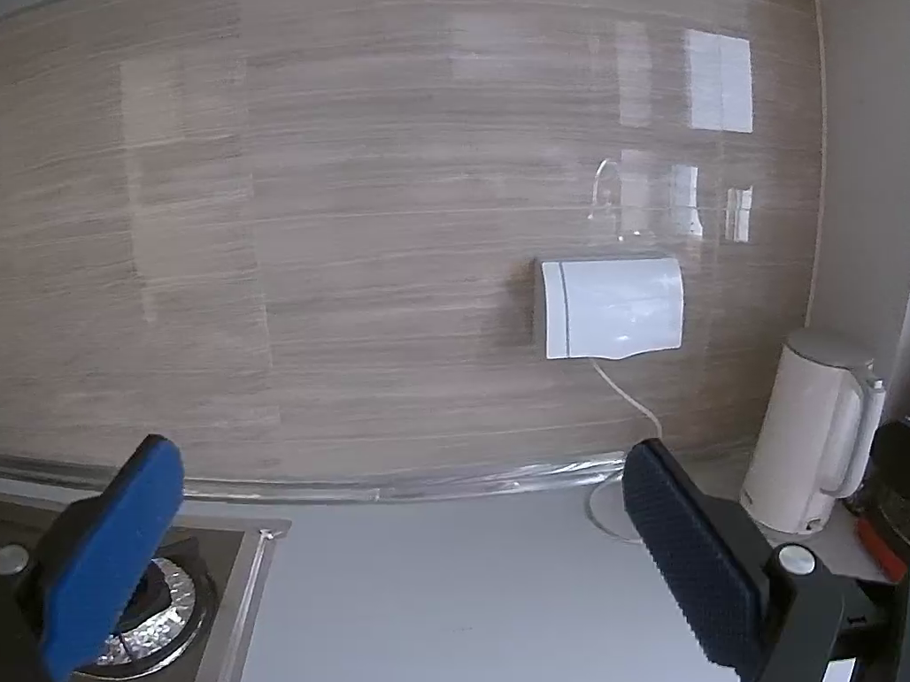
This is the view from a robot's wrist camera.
Q: Pulling the white wall box at [610, 306] toward the side edge of the photo it's farthest from: left or right?
A: left
Q: Would you be wrong to say the white electric kettle is in neither the centre nor the right of the picture?
A: yes
